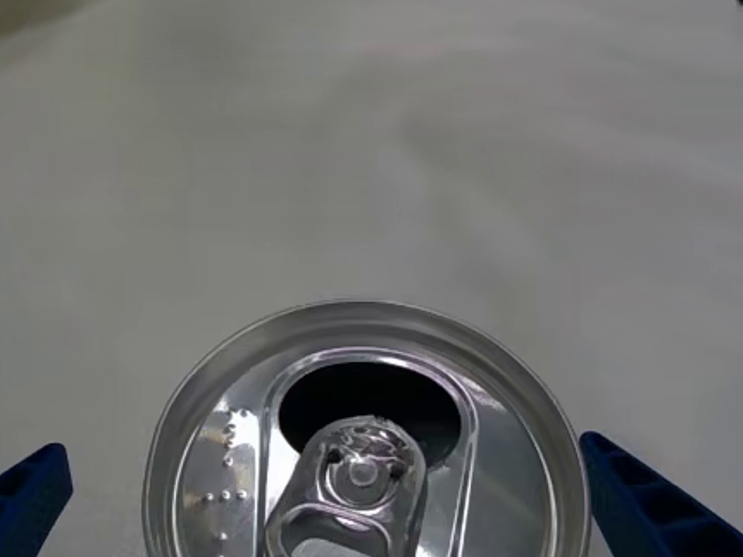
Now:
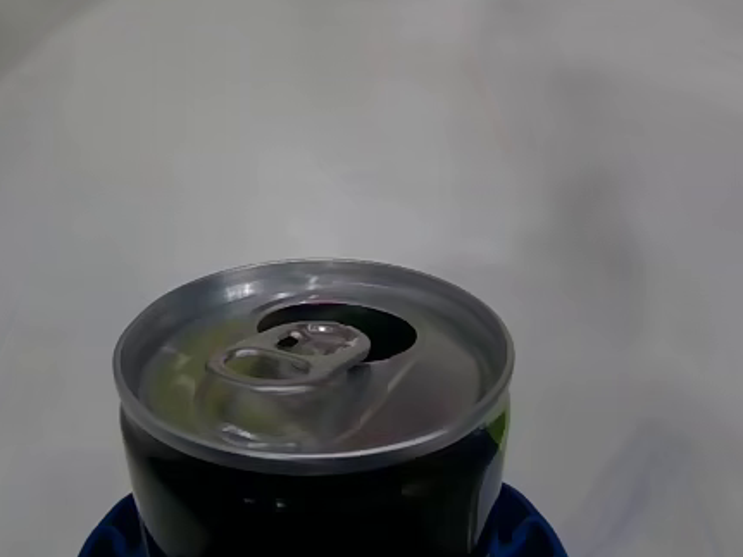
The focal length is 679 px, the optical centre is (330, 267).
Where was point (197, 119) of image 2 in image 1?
[28, 177]
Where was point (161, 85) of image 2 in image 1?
[0, 152]
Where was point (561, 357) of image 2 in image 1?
hidden
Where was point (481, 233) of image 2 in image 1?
[317, 260]
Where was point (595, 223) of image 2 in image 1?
[446, 246]
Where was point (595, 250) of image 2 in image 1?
[446, 271]
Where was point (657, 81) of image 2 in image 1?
[511, 131]
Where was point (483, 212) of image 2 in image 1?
[321, 242]
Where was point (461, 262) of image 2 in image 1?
[291, 288]
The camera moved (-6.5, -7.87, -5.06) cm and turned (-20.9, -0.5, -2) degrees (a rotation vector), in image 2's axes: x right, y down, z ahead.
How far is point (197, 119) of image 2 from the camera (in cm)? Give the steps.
Same point in image 1: (28, 177)
Lens distortion: small
Corrected for the turn = (28, 177) rotated by (20.9, 0.5, 2) degrees = (5, -112)
Disparity in y = -112 - 119 = -231 px
Pixels from centre = -112 - 267 = -379 px
Depth = (focal length * move down - pixels from centre * move ahead) / disparity = (679 * (-7.87) - (-379) * (-5.06)) / (-231) = (-5343.73 - 1917.74) / (-231) = -7261.47 / (-231) = 31.4 cm
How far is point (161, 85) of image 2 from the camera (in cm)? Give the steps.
Same point in image 1: (0, 152)
Lens distortion: small
Corrected for the turn = (0, 152) rotated by (20.9, 0.5, 2) degrees = (-31, -146)
Disparity in y = -146 - 85 = -231 px
Pixels from centre = -146 - 267 = -413 px
Depth = (focal length * move down - pixels from centre * move ahead) / disparity = (679 * (-7.87) - (-413) * (-5.06)) / (-231) = (-5343.73 - 2089.78) / (-231) = -7433.51 / (-231) = 32.2 cm
